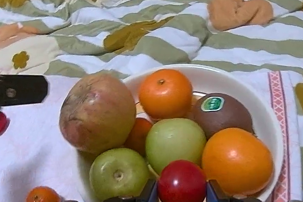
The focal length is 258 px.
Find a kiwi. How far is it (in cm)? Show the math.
Location: (222, 114)
Opposite edges: (192, 118), (249, 112)
Size in the image = sqrt((249 - 192)**2 + (118 - 112)**2) = 57 px
Physical size ~ 5.4 cm
Distance from the camera = focal length * physical size / size in the image = 258 * 5.4 / 57 = 24.4 cm
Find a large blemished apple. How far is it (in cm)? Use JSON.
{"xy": [97, 113], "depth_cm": 19.7}
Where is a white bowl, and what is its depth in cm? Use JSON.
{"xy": [272, 127], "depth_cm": 23.5}
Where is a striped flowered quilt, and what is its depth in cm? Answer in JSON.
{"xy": [178, 27], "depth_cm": 67.4}
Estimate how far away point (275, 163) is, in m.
0.21
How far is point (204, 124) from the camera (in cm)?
23.4
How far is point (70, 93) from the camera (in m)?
0.22
